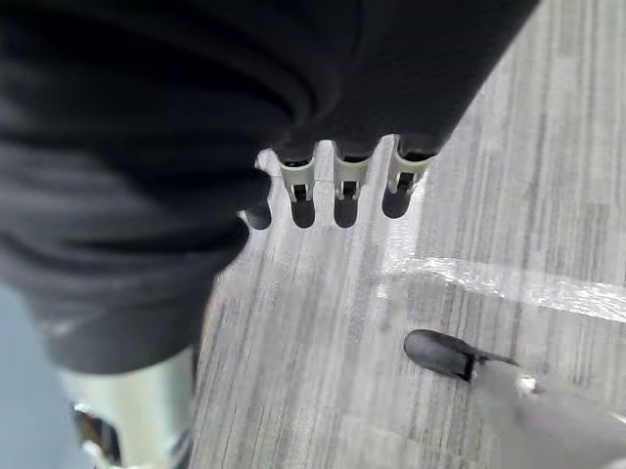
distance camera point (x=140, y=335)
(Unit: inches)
Looks like 2.6 in.
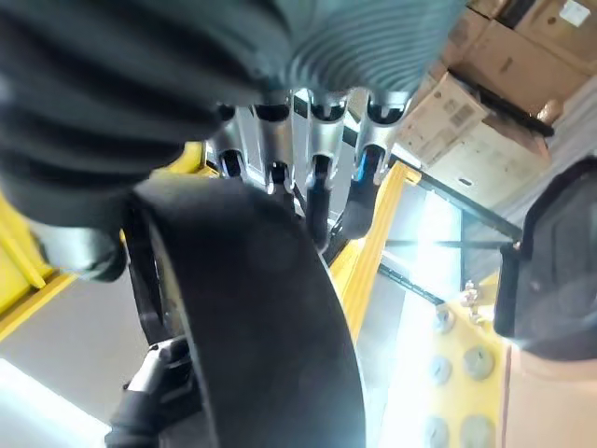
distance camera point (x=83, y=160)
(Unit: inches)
Looks like 2.9 in.
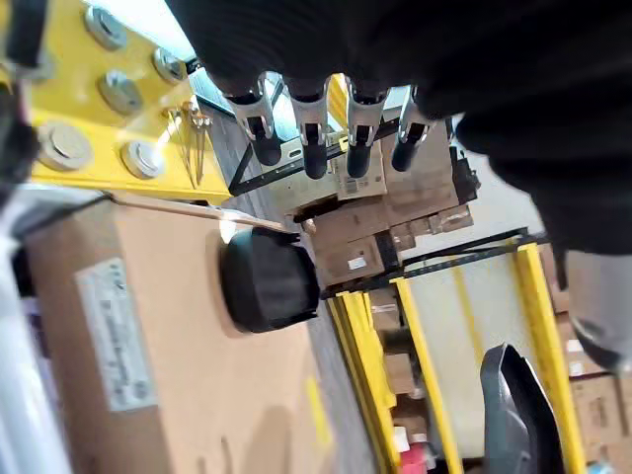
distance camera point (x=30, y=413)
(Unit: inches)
Looks like 7.9 in.
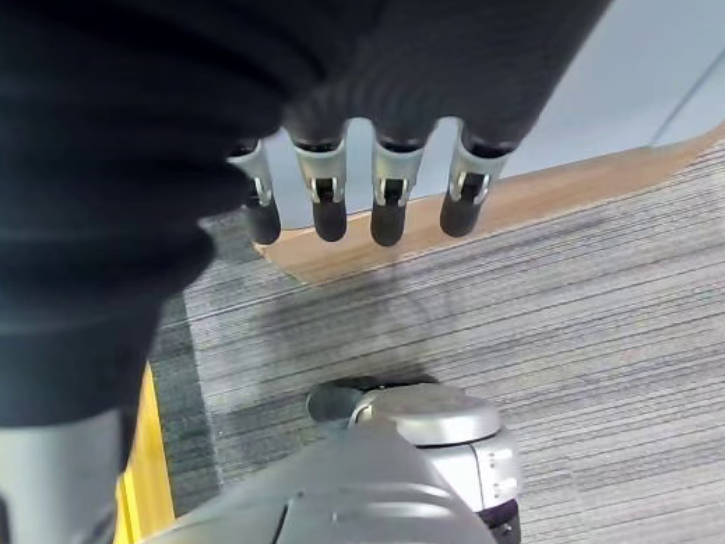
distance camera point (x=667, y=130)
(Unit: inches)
Looks like 15.5 in.
